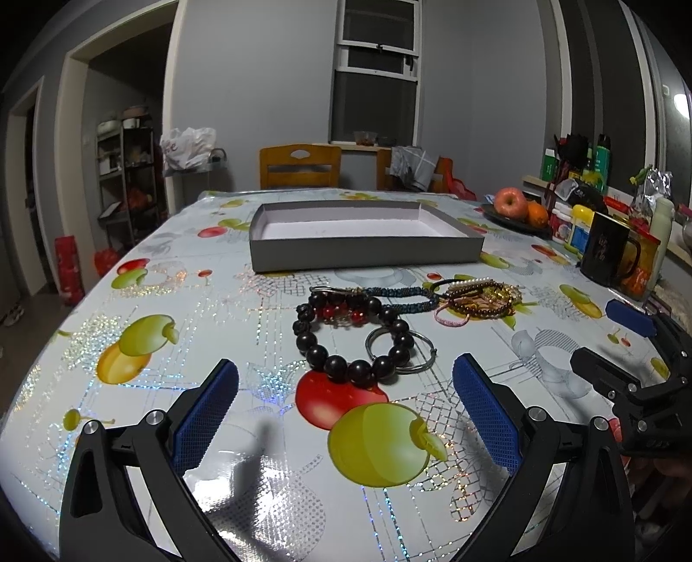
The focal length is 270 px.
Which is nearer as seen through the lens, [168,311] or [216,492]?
[216,492]

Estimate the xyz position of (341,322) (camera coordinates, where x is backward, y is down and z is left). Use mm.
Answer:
(-208, 29, 4)

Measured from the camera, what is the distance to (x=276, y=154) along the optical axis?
1197 mm

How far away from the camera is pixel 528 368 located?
16.1 centimetres

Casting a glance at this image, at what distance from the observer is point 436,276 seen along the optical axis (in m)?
0.29

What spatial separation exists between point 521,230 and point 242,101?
4.620 feet

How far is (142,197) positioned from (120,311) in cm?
253.0

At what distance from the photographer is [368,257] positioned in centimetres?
29.2

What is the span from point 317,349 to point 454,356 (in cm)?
9.9

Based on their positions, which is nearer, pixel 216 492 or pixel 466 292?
pixel 216 492

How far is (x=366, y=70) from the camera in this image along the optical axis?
1175 millimetres

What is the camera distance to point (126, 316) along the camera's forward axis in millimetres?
188

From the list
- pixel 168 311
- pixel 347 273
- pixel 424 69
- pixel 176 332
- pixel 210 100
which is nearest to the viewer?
pixel 176 332

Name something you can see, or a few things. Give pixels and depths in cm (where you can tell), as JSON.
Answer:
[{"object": "metal ring", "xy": [433, 353]}, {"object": "black bead bracelet", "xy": [353, 342]}, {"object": "grey tray", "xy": [363, 253], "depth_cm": 28.7}]

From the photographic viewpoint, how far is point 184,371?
149 mm

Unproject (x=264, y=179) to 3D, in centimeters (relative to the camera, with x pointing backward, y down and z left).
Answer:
(-123.2, -53.8, 41.8)

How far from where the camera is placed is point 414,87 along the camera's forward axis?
1.26 meters

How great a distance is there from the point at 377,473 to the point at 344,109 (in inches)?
63.83
